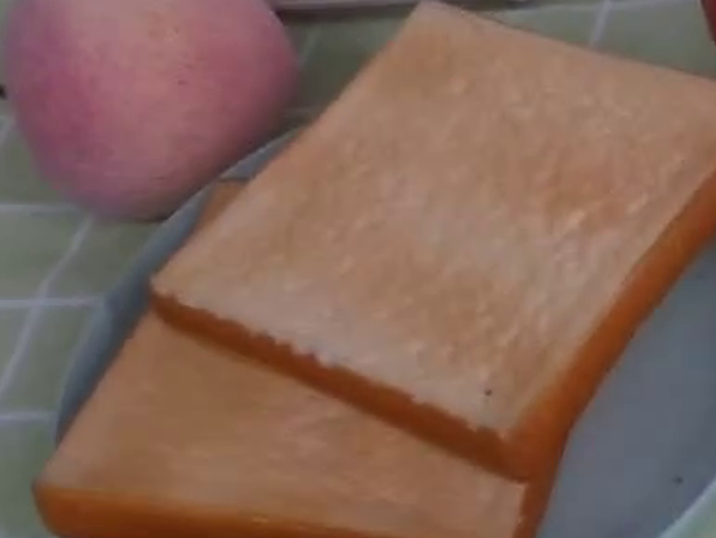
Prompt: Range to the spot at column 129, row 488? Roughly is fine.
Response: 16 in

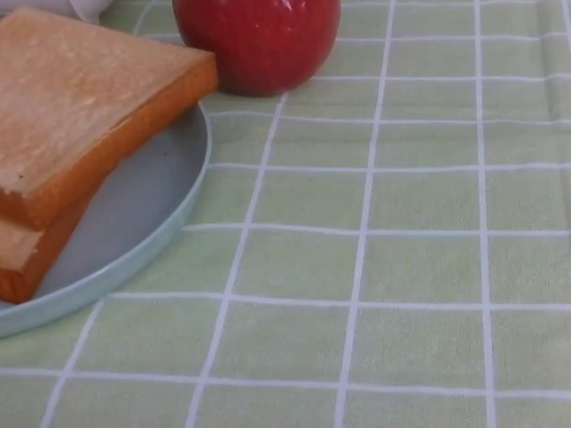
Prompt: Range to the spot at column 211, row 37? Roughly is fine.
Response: 15 in

